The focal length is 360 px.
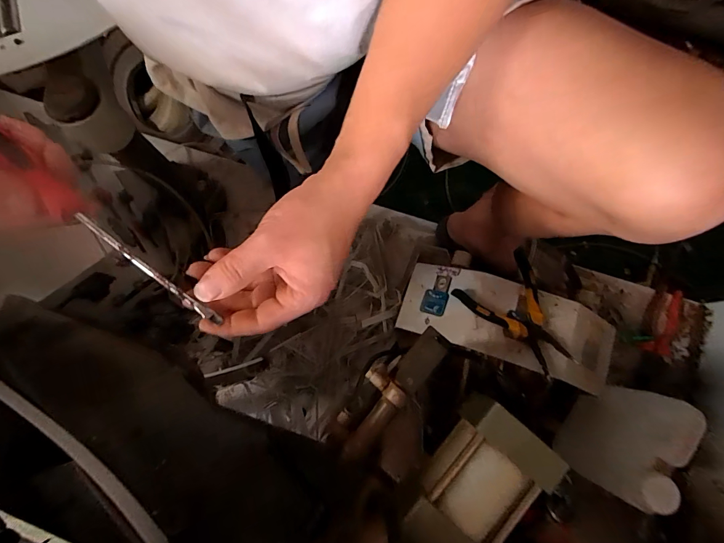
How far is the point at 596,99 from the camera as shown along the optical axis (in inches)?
10.04

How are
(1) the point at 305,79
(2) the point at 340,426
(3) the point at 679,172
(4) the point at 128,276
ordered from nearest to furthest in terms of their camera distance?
(3) the point at 679,172
(1) the point at 305,79
(2) the point at 340,426
(4) the point at 128,276

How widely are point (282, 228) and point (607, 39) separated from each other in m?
0.273

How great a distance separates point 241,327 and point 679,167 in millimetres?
306

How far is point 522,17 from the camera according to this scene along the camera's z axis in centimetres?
28.7

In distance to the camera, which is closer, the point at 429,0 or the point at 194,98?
the point at 429,0

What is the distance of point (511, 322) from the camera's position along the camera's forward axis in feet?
1.695

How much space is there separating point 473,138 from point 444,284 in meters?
0.293

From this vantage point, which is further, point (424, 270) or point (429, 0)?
point (424, 270)

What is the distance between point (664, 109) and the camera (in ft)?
0.744

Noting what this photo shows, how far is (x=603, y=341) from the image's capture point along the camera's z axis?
0.561 m

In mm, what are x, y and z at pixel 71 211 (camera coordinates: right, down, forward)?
(-224, -46, 278)

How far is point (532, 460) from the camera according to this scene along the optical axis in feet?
0.915

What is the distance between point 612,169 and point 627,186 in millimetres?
15

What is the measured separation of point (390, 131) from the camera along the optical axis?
25.7cm

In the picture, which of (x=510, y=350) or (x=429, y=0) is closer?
(x=429, y=0)

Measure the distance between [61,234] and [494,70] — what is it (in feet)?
1.897

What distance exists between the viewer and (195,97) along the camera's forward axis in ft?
1.512

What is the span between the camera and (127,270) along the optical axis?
59.4cm

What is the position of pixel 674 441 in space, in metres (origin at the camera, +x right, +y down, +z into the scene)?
(0.391, 0.213, 0.450)

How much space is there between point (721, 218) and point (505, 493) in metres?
0.251

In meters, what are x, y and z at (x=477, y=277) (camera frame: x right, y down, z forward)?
(0.177, 0.009, 0.552)

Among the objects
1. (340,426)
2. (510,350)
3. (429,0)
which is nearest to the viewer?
(429,0)
